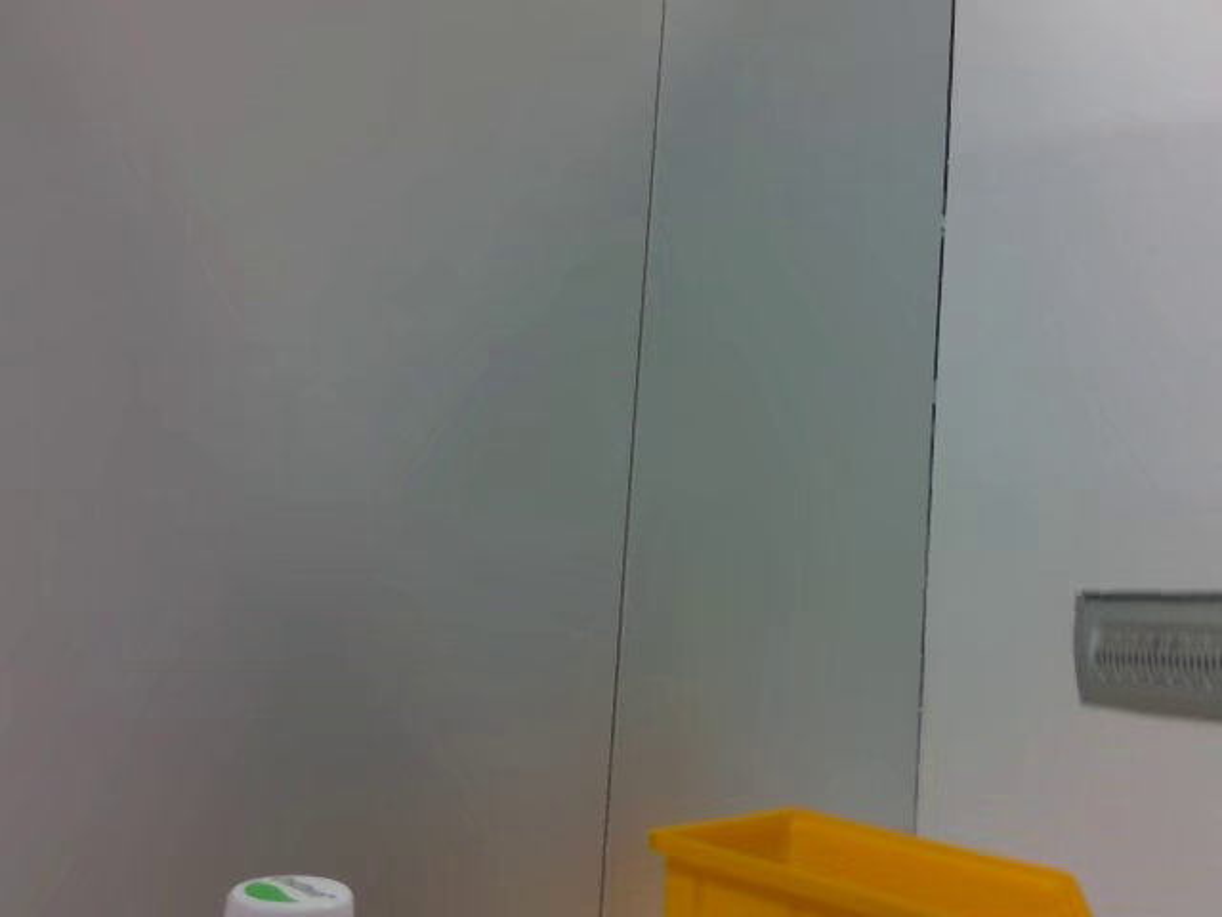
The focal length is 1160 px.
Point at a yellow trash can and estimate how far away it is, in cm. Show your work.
Location: (860, 866)
Edge pixels: (663, 862), (1024, 862)
Span in the image = 1024 - 663 = 361 px
Actual span ~ 19.7 cm
Distance from the camera = focal length * actual span / span in the image = 1160 * 19.7 / 361 = 63.3 cm
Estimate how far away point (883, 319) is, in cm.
96.1
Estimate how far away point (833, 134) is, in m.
0.906
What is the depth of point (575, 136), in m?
0.686
